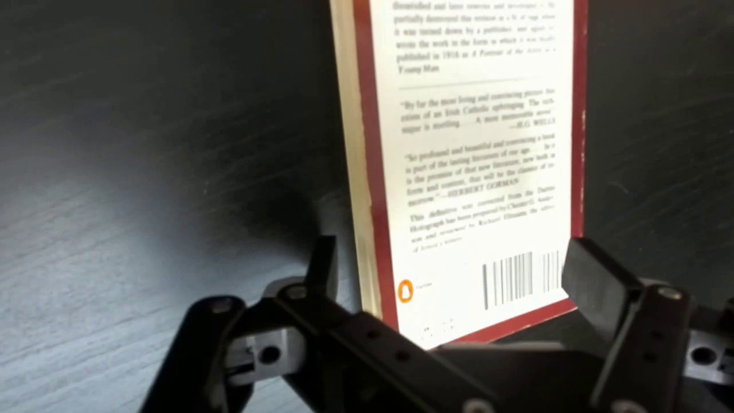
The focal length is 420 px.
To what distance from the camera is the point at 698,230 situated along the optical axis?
244 millimetres

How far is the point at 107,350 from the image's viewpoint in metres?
0.149

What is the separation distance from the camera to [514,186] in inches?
7.63

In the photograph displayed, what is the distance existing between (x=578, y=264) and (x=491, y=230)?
5.0 centimetres

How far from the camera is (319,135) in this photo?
159 millimetres

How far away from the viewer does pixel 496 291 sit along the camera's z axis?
0.202 metres

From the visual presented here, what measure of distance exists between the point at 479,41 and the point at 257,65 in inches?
3.55

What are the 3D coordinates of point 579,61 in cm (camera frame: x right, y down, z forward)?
(9.6, -6.7, 19.3)

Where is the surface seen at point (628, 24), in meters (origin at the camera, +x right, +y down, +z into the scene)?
(0.122, -0.086, 0.198)

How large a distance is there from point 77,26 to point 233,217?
0.245 feet

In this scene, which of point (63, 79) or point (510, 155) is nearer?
point (63, 79)

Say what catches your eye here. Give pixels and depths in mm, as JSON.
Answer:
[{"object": "book", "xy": [481, 172], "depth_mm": 186}]

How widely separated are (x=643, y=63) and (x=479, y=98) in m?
0.094

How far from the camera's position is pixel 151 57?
0.136 metres

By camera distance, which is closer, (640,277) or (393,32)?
(393,32)

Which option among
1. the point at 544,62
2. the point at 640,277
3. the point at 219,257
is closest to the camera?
the point at 219,257

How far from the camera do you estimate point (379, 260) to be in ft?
0.580

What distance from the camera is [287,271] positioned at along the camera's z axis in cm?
16.5
